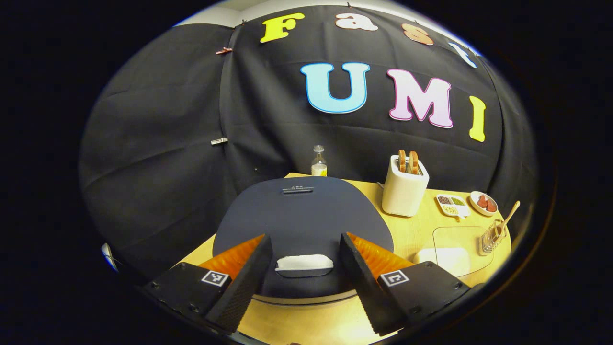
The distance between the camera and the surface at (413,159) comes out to 38.8cm.
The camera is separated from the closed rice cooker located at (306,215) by 19.5cm.
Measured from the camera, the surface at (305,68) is 59.4cm away.
